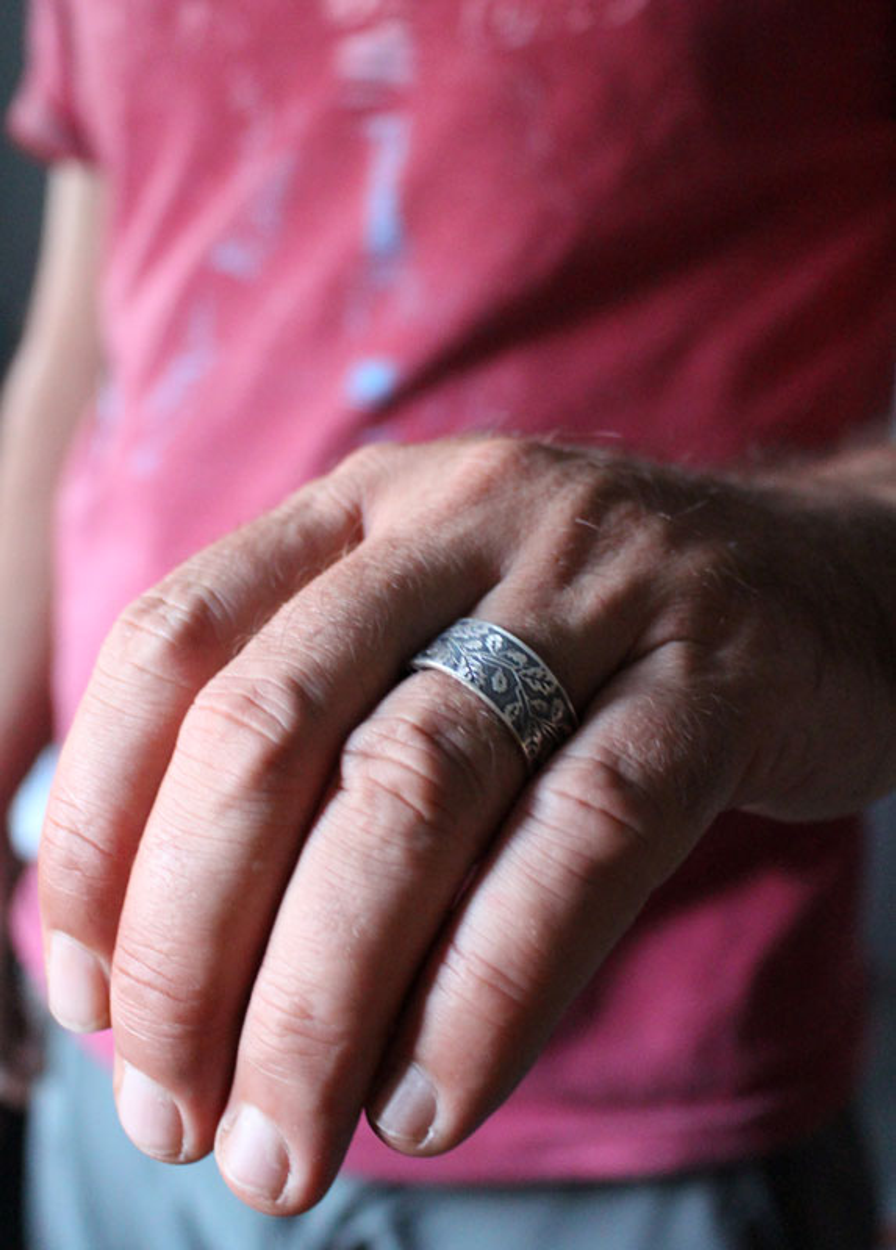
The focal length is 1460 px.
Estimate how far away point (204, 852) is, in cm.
17.2
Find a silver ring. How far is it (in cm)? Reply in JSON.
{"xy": [505, 683], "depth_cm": 17.6}
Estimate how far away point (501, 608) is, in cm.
18.6
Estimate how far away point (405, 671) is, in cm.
18.4
